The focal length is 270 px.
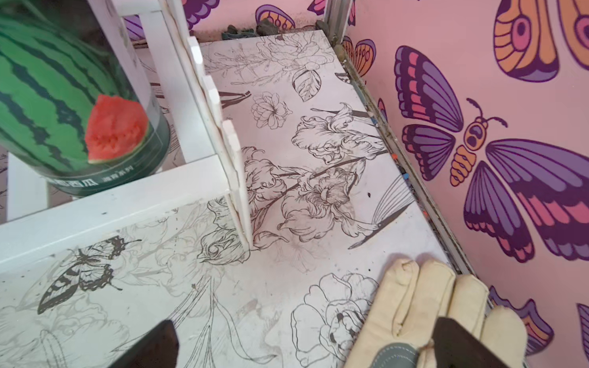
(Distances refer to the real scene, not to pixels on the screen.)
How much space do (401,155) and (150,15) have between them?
0.363 m

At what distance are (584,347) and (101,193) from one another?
1.325 ft

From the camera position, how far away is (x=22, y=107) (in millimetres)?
105

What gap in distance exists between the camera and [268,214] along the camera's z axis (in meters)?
0.308

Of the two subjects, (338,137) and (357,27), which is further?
(357,27)

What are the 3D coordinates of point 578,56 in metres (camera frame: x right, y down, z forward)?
(0.217, -0.091, 0.194)

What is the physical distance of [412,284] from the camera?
0.878ft

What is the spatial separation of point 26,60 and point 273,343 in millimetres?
245

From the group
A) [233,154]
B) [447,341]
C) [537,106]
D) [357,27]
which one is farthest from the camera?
[357,27]

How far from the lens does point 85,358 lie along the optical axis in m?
0.235

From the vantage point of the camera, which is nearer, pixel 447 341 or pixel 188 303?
pixel 447 341

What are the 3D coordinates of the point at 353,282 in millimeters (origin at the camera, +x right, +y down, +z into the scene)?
(63, 97, 279)

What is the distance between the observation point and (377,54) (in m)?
0.432

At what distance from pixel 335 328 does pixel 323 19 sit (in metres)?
0.497

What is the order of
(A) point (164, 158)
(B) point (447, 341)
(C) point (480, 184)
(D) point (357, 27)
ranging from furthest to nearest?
(D) point (357, 27)
(C) point (480, 184)
(A) point (164, 158)
(B) point (447, 341)

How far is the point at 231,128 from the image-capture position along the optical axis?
0.145 meters

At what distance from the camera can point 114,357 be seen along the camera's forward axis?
0.237 metres

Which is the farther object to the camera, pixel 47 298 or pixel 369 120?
pixel 369 120

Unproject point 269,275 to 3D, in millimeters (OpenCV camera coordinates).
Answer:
(-26, 88, 276)

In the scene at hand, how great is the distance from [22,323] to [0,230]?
0.167 meters

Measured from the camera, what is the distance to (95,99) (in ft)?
0.390

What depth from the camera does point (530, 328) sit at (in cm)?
27.9

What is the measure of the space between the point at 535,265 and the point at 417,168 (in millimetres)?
179
